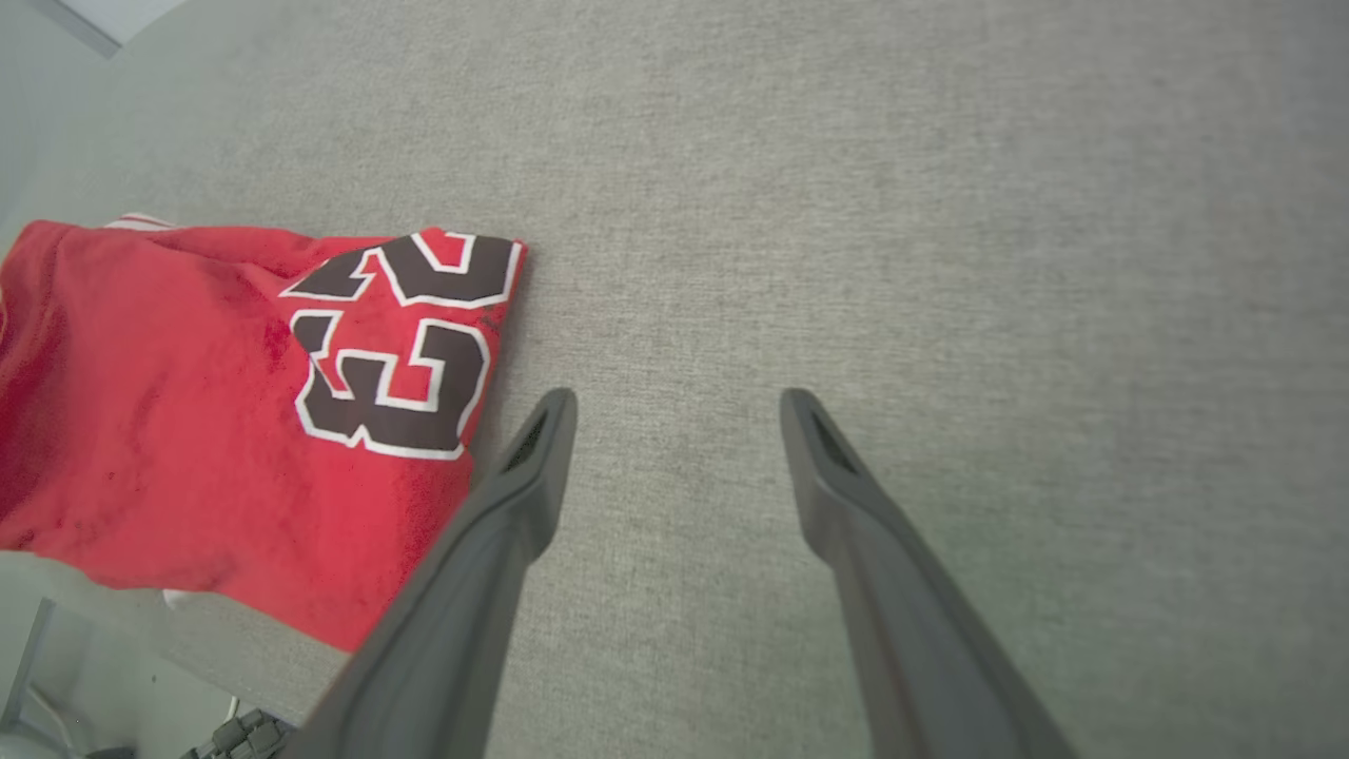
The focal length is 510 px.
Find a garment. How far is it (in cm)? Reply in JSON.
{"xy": [246, 367], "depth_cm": 17.5}
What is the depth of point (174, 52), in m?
0.390
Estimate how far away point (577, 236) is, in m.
0.180
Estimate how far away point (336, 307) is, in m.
0.166
